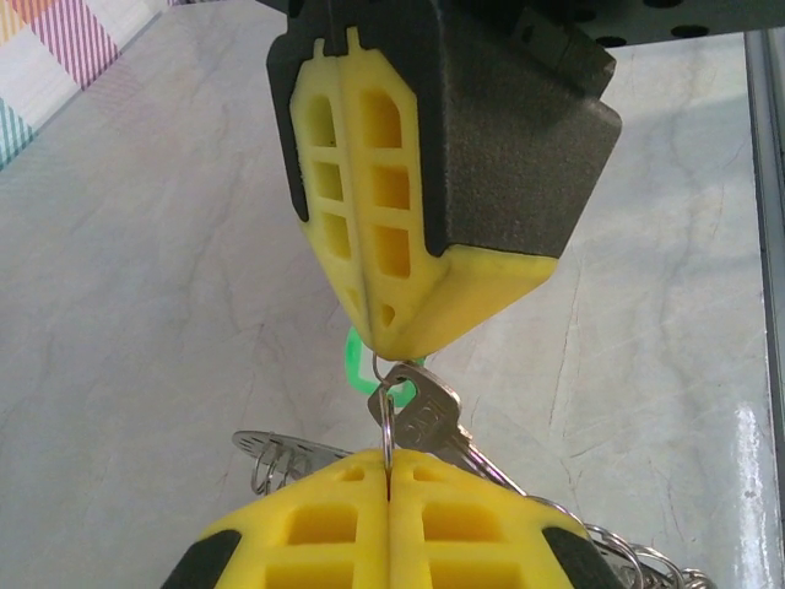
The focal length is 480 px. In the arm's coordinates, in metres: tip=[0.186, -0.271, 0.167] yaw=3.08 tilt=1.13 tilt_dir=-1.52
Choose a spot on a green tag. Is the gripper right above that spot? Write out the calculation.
Green tag: pixel (361, 377)
Where the gripper would land: (471, 584)
Gap right in the image ≈ -0.017 m
Gap up in the image ≈ 0.041 m
Image right, in the arm's axes = (cos(yaw), sin(yaw)) = (cos(3.08), sin(3.08)) = (-0.998, 0.062)
Image up, in the arm's axes = (-sin(yaw), cos(yaw)) = (-0.062, -0.998)
Move = gap right × image right + gap up × image up = -0.017 × (-0.998, 0.062) + 0.041 × (-0.062, -0.998) = (0.014, -0.042) m
New position = tip + move = (0.186, -0.271) + (0.014, -0.042) = (0.200, -0.313) m
Distance to move = √(0.014² + (-0.042)²) = 0.044 m
Lined up (within 0.02 m)? 0.044 ≥ 0.02, so no
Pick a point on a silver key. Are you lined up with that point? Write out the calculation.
Silver key: pixel (429, 428)
Where the gripper would land: (471, 584)
Gap right in the image ≈ 0.005 m (measured in the arm's xy plane; from this camera angle, the point appears left of the landing spot)
Gap up in the image ≈ 0.017 m
Image right, in the arm's axes = (cos(yaw), sin(yaw)) = (cos(3.08), sin(3.08)) = (-0.998, 0.062)
Image up, in the arm's axes = (-sin(yaw), cos(yaw)) = (-0.062, -0.998)
Move = gap right × image right + gap up × image up = 0.005 × (-0.998, 0.062) + 0.017 × (-0.062, -0.998) = (-0.006, -0.017) m
New position = tip + move = (0.186, -0.271) + (-0.006, -0.017) = (0.180, -0.288) m
Distance to move = √((-0.006)² + (-0.017)²) = 0.018 m
Lined up (within 0.02 m)? 0.018 < 0.02, so yes
